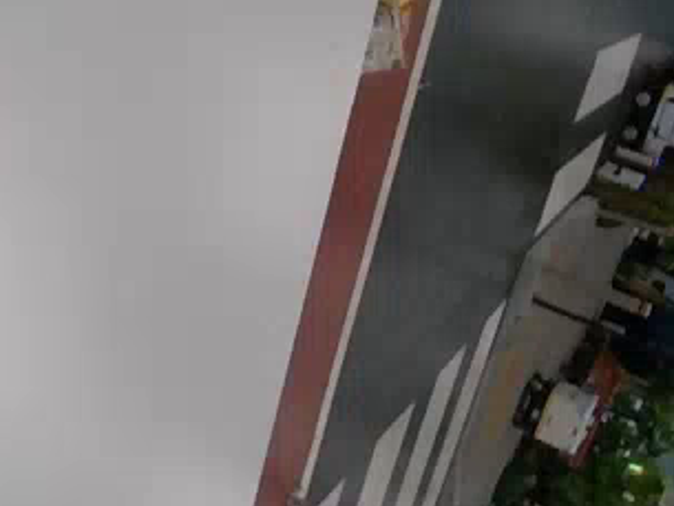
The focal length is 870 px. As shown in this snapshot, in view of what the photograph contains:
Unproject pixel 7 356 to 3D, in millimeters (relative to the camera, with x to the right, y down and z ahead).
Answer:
(-146, 47, 373)

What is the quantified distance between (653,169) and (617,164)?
361 mm

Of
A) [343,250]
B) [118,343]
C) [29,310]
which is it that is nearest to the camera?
[29,310]

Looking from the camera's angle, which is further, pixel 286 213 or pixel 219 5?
pixel 286 213

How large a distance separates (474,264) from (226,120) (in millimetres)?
5034

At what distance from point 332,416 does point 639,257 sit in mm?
7542

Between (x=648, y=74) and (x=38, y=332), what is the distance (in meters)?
9.80

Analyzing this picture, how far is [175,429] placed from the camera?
1.817ft

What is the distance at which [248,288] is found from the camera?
22.18 inches

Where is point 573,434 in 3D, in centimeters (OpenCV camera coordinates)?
(241.0, 186.6, 949.3)

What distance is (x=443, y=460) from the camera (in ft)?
23.23

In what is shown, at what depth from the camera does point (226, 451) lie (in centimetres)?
63.9

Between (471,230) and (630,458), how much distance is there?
304.03 inches

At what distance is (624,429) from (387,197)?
32.946 ft

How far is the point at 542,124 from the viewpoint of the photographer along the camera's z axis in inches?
220.95

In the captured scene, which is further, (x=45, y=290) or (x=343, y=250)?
(x=343, y=250)

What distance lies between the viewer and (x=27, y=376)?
39.3cm

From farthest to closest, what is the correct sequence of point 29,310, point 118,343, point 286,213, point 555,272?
1. point 555,272
2. point 286,213
3. point 118,343
4. point 29,310

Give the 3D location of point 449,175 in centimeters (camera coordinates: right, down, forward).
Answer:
(52.4, -37.2, 422.0)

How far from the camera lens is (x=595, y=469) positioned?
1131.6 centimetres

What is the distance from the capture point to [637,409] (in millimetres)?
12879

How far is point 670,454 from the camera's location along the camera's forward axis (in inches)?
524.57

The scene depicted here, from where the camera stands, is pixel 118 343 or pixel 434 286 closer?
pixel 118 343
